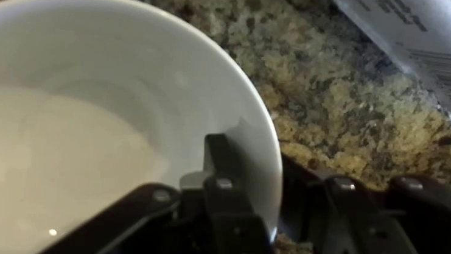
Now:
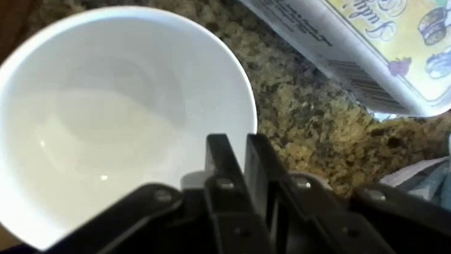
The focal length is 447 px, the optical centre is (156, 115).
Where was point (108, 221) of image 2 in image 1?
on the gripper
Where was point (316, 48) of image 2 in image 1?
[397, 34]
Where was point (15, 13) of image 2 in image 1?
out of view
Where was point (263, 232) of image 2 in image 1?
on the gripper
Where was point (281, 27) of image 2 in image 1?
[352, 4]
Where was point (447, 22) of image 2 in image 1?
out of view
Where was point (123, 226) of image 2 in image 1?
on the gripper
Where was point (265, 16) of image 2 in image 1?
out of view
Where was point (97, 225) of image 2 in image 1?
on the gripper
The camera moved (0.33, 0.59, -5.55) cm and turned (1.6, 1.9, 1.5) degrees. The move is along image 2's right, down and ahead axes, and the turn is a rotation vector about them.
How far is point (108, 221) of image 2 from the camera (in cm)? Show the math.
Match in image 1: it moves with the camera, so can't triangulate
Depth by eye ≈ 10.9 cm
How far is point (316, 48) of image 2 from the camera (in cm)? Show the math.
Match in image 1: (397, 34)
Lens distortion: small
Without the rotation = (397, 34) rotated by (-1.6, -1.9, -1.5) degrees = (375, 42)
Parallax in x = 375 - 316 = 59 px
Pixels from centre = 375 - 156 = 219 px
Depth = (focal length × move right - pixels from centre × move ahead) / parallax = (447 × 0.33 - 219 × (-5.55)) / 59 = (147.51 - (-1215.45)) / 59 = 1362.96 / 59 = 23.1 cm
